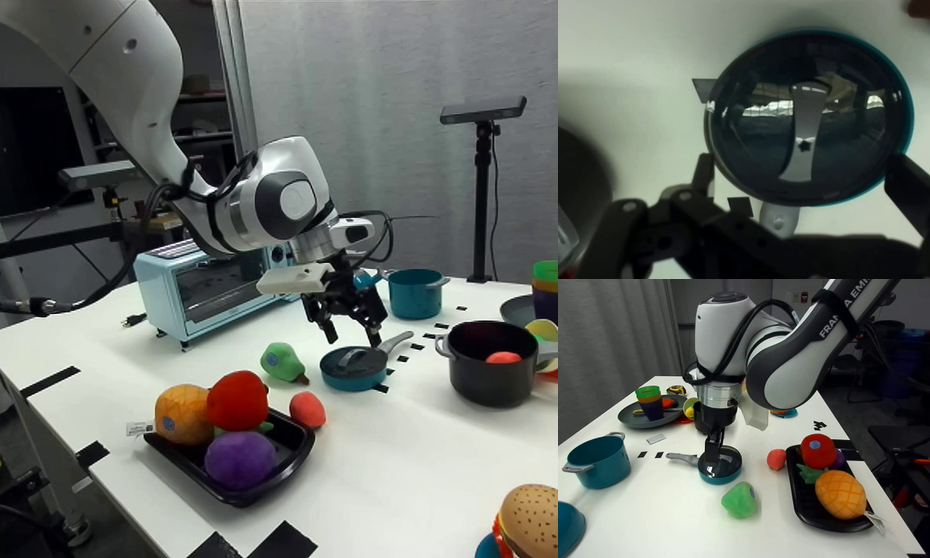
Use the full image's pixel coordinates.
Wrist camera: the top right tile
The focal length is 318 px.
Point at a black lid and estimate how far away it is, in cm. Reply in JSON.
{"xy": [780, 128], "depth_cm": 17.9}
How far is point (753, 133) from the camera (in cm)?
18.5
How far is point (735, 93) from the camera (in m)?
0.176
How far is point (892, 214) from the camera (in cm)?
23.6
